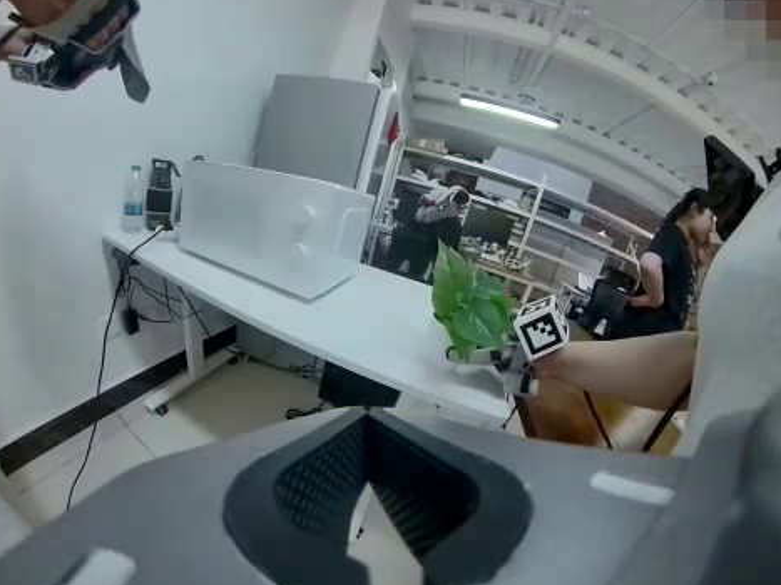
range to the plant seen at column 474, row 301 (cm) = 35.6
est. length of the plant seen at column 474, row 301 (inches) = 6.7
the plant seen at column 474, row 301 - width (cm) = 11.3
